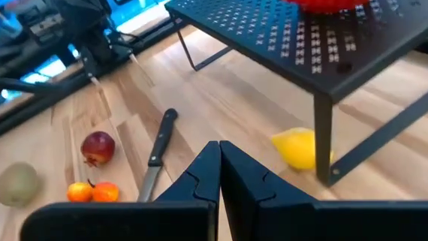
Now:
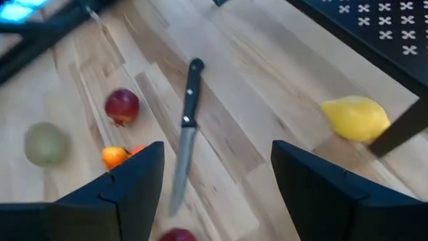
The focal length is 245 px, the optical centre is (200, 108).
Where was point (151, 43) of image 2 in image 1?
[136, 99]
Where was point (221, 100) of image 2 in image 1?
[188, 142]
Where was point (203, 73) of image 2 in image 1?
[176, 121]
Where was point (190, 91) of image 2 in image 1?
[161, 135]
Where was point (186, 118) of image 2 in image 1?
[153, 158]
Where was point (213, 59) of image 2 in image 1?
[187, 111]
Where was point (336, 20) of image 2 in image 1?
[253, 49]
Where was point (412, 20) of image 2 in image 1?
[303, 44]
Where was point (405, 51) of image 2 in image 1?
[297, 62]
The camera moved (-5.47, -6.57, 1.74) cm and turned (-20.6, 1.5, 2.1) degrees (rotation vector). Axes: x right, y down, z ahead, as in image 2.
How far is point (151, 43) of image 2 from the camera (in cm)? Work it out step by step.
In image 1: (136, 99)
Lens distortion: small
Corrected for the turn = (136, 99) rotated by (20.6, -1.5, -2.1) degrees = (121, 8)
Shift in y = 8 − 43 = -35 px
Pixels from centre = 8 − 108 = -100 px
Depth = (focal length × move down − pixels from centre × move ahead) / shift = (245 × (-6.57) − (-100) × 1.74) / (-35) = (-1609.65 − (-174)) / (-35) = -1435.65 / (-35) = 41.0 cm
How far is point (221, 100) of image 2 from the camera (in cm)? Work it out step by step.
In image 1: (188, 142)
Lens distortion: small
Corrected for the turn = (188, 142) rotated by (20.6, -1.5, -2.1) degrees = (181, 53)
Shift in y = 53 − 100 = -47 px
Pixels from centre = 53 − 108 = -55 px
Depth = (focal length × move down − pixels from centre × move ahead) / shift = (245 × (-6.57) − (-55) × 1.74) / (-47) = (-1609.65 − (-95.7)) / (-47) = -1513.95 / (-47) = 32.2 cm
